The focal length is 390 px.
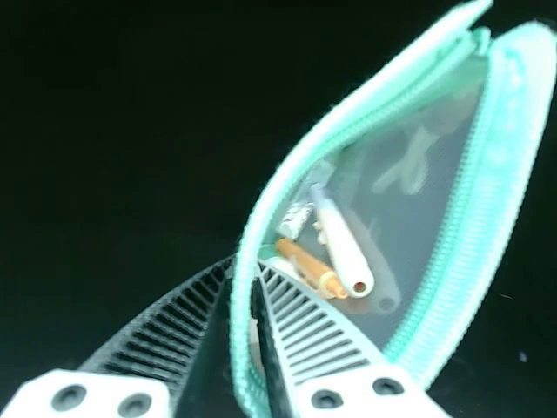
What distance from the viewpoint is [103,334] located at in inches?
11.52

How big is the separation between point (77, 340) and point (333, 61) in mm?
275

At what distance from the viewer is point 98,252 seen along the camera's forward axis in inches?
11.59

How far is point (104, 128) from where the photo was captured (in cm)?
29.2

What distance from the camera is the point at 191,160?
0.932 ft

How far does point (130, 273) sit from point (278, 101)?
0.539ft

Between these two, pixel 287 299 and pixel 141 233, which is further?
pixel 141 233

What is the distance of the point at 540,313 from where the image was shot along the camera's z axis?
24.5cm

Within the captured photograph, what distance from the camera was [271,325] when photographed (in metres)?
0.10

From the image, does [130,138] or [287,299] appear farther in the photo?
[130,138]

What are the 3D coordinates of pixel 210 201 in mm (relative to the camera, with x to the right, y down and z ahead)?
(-49, -6, 281)

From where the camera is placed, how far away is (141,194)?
29.0 cm

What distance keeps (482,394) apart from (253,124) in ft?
0.76

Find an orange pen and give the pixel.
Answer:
[305,267]

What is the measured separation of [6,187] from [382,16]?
298 mm

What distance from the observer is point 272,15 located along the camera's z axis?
27.7cm

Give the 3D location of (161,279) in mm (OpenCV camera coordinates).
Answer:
(-85, 51, 285)

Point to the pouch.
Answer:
(427, 165)

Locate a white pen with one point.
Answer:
(344,249)
